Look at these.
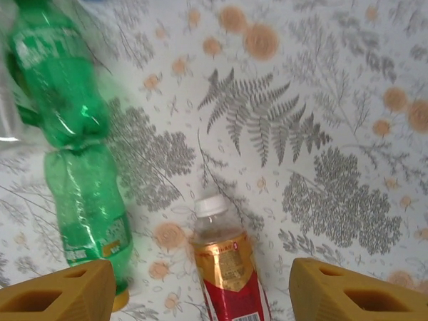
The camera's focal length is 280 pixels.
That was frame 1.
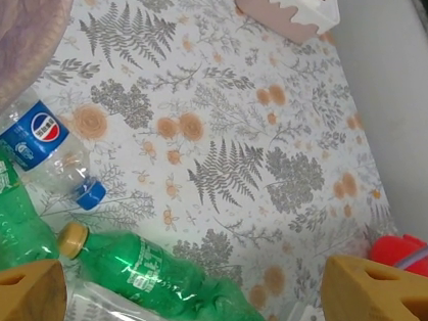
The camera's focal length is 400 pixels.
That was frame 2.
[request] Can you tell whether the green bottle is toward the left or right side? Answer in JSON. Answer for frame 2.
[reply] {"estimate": "left"}
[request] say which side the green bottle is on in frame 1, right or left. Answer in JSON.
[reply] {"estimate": "left"}
